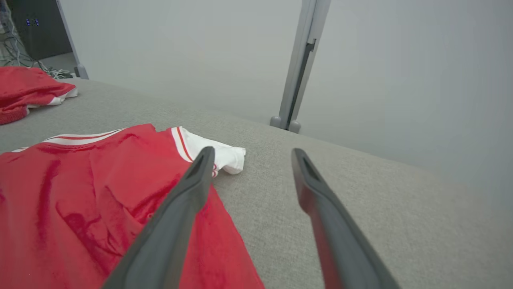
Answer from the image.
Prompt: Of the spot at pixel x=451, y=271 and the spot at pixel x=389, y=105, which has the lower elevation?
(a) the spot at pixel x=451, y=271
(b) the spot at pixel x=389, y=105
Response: (a)

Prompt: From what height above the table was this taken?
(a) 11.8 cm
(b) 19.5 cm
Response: (b)

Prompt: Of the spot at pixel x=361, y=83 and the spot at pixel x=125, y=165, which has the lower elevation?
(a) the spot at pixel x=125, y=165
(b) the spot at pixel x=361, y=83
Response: (a)

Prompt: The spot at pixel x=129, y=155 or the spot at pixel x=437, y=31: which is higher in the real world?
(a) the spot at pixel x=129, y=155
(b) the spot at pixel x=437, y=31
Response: (b)

